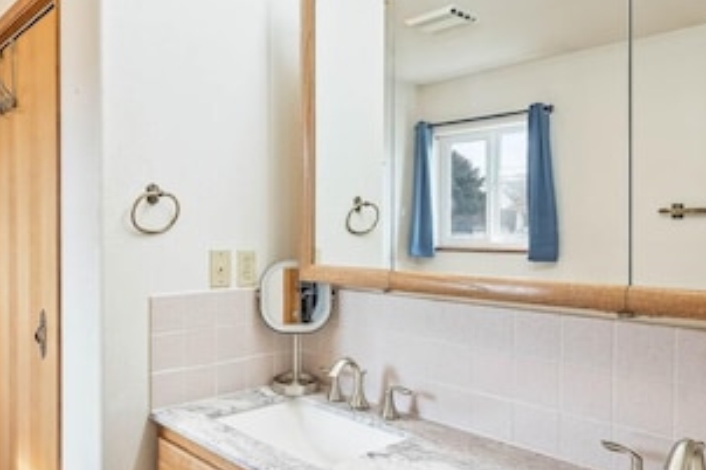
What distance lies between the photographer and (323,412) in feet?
5.64

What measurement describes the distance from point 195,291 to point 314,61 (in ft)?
2.53

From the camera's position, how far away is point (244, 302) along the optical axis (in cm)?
184

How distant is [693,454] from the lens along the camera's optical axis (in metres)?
1.16

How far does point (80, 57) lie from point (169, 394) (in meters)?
0.99

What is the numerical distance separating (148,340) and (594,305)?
3.64 ft

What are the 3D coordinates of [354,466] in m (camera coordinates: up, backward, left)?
(-0.51, -1.33, 0.01)

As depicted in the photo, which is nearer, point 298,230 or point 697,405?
point 697,405

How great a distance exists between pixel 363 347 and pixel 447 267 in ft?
1.47

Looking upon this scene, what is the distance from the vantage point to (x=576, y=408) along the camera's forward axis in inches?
54.3

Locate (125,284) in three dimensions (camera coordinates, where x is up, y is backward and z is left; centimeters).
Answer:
(-13, -155, 63)

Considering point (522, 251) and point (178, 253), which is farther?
point (178, 253)

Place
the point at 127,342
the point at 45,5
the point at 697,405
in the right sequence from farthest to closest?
the point at 45,5, the point at 127,342, the point at 697,405

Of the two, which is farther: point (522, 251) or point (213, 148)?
point (213, 148)

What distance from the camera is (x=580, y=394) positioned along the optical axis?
1.37m

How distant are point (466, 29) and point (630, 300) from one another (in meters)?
0.75

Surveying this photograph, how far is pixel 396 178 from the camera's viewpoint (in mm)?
1644

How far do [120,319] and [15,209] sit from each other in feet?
3.16

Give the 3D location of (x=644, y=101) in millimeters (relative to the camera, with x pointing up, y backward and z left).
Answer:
(255, -1224, -538)

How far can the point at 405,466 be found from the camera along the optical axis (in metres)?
1.33

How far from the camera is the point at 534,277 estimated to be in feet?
4.40

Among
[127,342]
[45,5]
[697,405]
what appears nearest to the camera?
[697,405]

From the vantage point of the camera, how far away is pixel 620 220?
125cm
